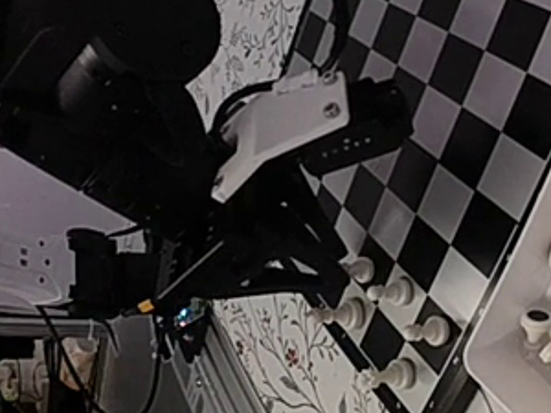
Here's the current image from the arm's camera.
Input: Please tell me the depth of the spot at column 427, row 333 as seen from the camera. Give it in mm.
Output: 313 millimeters
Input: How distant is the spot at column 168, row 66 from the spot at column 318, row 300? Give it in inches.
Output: 9.4 inches
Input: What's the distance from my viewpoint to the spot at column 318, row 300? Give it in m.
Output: 0.416 meters
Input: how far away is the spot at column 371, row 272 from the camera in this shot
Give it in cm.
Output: 36.5 centimeters
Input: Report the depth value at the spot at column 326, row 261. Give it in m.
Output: 0.322 meters
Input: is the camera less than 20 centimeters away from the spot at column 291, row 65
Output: No
